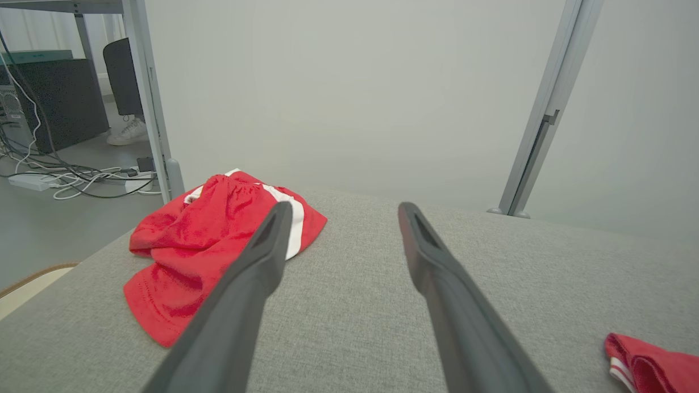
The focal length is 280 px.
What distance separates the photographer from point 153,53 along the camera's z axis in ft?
2.411

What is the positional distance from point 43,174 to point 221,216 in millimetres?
1609

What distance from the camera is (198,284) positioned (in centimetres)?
23.5

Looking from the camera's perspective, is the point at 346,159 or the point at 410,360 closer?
the point at 410,360

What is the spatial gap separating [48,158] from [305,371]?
205.6 centimetres

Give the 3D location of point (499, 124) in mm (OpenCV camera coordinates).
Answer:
(346, -167, 630)

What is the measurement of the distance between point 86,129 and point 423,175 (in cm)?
200.7

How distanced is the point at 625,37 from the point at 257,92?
821 mm

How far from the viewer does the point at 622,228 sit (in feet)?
2.192

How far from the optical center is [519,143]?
0.639 m

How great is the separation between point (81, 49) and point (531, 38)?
224.9cm

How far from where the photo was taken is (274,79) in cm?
69.8

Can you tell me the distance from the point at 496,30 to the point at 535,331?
579mm

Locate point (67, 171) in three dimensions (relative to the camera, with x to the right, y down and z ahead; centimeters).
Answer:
(-137.9, -12.1, 131.0)

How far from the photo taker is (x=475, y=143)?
0.661 metres

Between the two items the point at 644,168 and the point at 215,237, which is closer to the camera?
the point at 215,237

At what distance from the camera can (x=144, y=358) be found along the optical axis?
0.657 feet

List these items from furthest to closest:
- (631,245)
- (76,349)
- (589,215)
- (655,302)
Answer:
(589,215) > (631,245) > (655,302) > (76,349)

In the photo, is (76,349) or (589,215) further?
(589,215)

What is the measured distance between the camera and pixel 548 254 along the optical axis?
33.5 cm

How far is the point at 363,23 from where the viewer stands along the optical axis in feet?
1.971

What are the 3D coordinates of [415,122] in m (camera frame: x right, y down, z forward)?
(0.161, -0.178, 0.669)

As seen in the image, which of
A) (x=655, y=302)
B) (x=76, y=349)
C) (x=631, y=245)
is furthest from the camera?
(x=631, y=245)
